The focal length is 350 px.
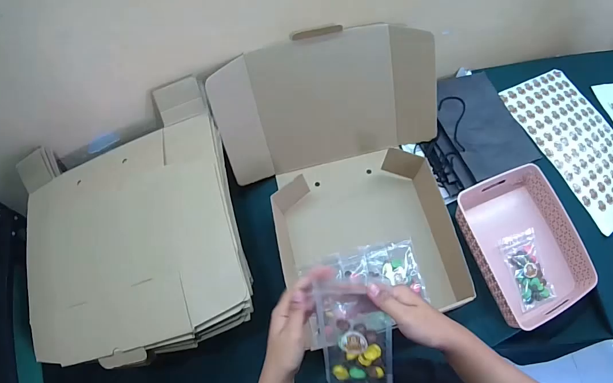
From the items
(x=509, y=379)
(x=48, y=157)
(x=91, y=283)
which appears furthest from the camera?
(x=48, y=157)

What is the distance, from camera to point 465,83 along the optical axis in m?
0.834

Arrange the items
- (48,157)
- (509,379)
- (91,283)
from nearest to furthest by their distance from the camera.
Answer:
(509,379) < (91,283) < (48,157)

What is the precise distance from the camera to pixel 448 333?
1.169ft

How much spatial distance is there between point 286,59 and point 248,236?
37.9 cm

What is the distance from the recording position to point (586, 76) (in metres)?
0.829

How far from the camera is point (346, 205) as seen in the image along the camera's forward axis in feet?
2.596

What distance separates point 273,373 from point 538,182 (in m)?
0.677

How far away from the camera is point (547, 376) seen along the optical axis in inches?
44.74

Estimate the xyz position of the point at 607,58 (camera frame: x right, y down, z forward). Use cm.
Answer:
(106.5, -49.5, 84.6)

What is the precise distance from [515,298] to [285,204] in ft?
1.731

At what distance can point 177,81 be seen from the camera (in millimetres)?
635

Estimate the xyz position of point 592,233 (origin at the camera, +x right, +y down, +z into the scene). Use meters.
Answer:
(0.660, 0.102, 0.614)

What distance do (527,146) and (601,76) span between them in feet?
1.741

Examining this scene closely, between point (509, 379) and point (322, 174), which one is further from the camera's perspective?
point (322, 174)

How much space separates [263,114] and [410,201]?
380mm

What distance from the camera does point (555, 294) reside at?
0.590m

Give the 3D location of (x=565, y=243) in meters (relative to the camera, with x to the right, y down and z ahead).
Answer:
(0.573, 0.119, 0.620)

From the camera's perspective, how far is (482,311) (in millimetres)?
619

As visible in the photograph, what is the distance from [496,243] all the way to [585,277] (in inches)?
9.09

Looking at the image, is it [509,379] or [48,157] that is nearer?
[509,379]

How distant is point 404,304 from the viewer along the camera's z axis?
375 millimetres

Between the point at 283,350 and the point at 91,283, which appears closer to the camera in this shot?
the point at 283,350
